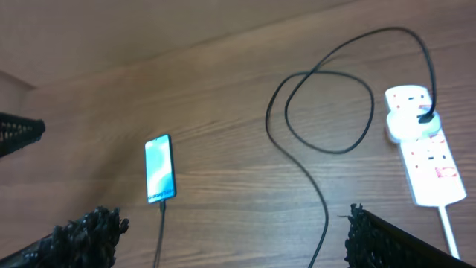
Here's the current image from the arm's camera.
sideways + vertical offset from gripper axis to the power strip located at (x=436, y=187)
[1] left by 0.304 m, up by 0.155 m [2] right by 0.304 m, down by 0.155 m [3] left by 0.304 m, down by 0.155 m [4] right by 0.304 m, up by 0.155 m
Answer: [2]
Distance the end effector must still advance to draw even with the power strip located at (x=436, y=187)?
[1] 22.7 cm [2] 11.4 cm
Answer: [1]
